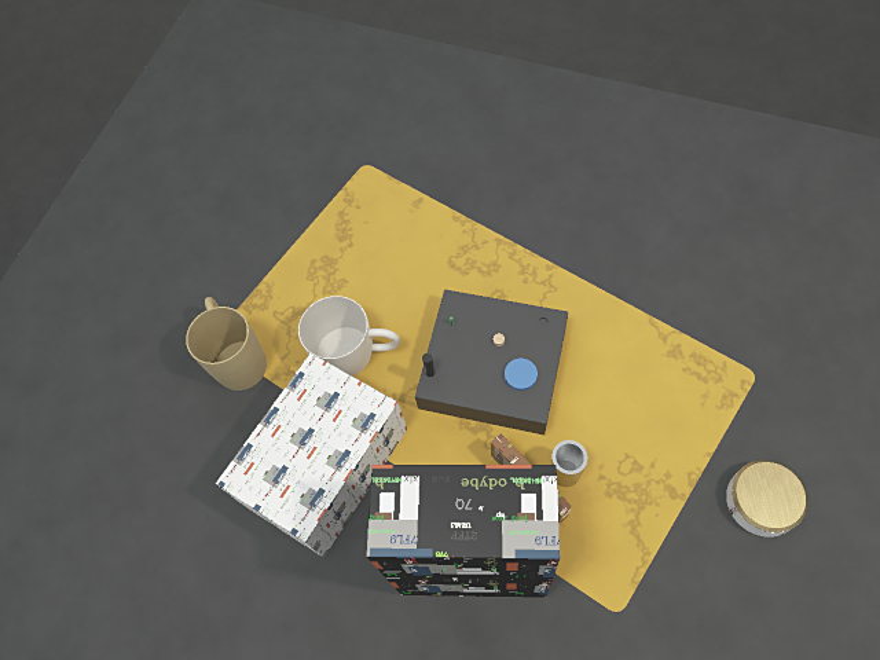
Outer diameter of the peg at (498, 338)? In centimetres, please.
1.4 centimetres
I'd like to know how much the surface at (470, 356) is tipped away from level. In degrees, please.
0°
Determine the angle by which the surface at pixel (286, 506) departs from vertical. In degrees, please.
90°
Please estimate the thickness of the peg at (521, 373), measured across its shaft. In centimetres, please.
4.1 centimetres
